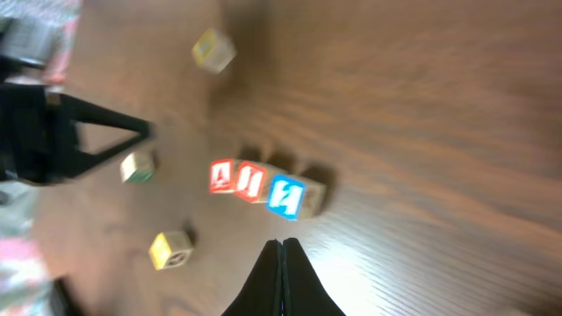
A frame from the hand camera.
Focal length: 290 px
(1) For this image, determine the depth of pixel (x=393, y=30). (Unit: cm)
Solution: 21.2 cm
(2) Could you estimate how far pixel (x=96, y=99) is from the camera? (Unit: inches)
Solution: 23.2 in
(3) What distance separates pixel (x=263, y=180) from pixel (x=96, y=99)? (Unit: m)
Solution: 0.529 m
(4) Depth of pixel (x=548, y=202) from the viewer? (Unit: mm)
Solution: 149 mm
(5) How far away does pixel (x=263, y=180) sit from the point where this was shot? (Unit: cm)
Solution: 23.5 cm
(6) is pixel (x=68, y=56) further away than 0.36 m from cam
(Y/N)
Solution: Y
